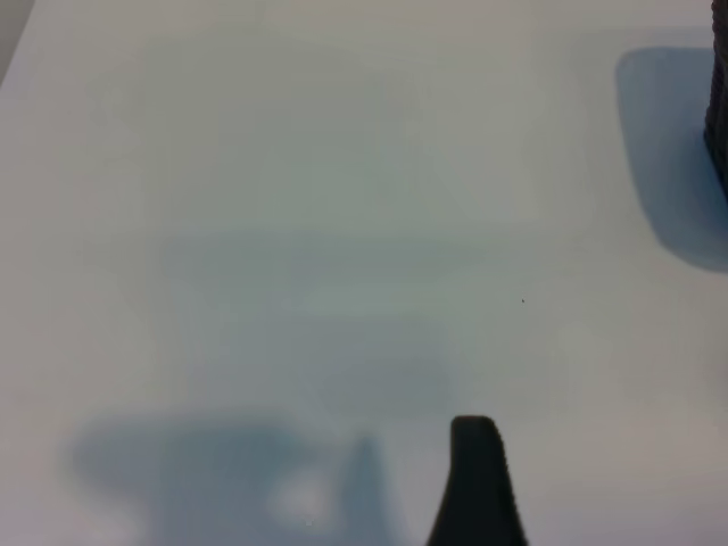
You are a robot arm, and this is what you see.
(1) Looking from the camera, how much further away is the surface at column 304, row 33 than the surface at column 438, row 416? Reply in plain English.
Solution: Along the viewing axis, the surface at column 304, row 33 lies beyond the surface at column 438, row 416 by 5.0 inches.
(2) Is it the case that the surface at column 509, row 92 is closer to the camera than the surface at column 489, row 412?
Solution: no
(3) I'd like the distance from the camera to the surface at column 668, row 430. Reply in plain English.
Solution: Measured from the camera, the surface at column 668, row 430 is 10.1 inches away.
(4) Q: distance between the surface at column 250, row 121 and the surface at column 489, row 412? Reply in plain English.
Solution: In the real scene, the surface at column 250, row 121 and the surface at column 489, row 412 are separated by 8.3 inches, point to point.
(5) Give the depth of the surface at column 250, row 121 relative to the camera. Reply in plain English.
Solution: The depth of the surface at column 250, row 121 is 13.5 inches.
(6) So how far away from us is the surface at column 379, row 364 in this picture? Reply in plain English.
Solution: Measured from the camera, the surface at column 379, row 364 is 10.6 inches away.
